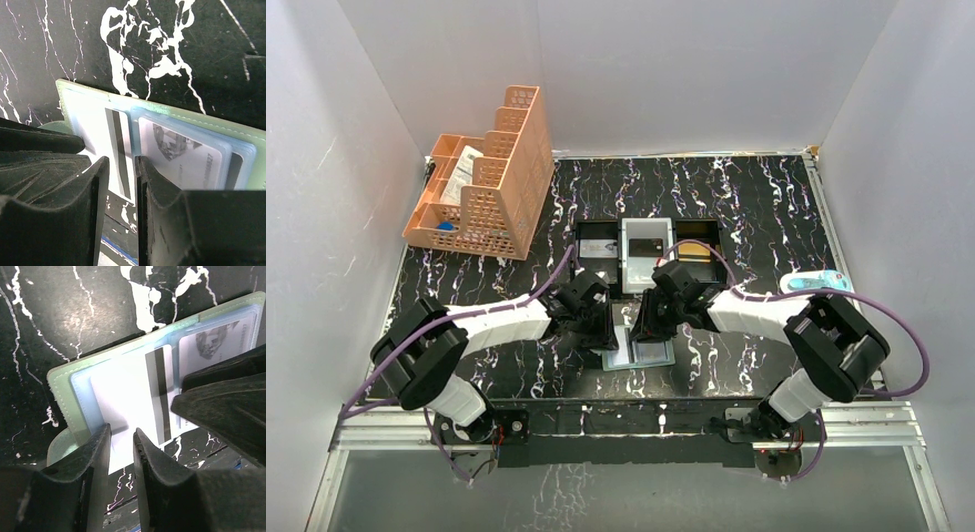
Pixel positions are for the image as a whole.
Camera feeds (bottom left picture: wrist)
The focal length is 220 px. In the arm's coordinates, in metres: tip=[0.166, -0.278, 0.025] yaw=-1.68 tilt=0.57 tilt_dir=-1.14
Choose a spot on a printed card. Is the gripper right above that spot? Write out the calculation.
Printed card: at (217, 342)
Where the gripper would land: (118, 427)
Error right in the image ~ 0.075 m
Error up in the image ~ 0.049 m
Image right, in the arm's axes = (cos(yaw), sin(yaw)) = (cos(-1.68), sin(-1.68)) = (-0.109, -0.994)
Image up, in the arm's axes = (-sin(yaw), cos(yaw)) = (0.994, -0.109)
Move = error right * image right + error up * image up = 0.075 * (-0.109, -0.994) + 0.049 * (0.994, -0.109) = (0.041, -0.080) m
Target = tip + move = (0.166, -0.278) + (0.041, -0.080) = (0.207, -0.358) m
Length of the move = sqrt(0.041**2 + (-0.080)**2) = 0.090 m
Lined up (within 0.02 m)? 0.090 >= 0.02, so no
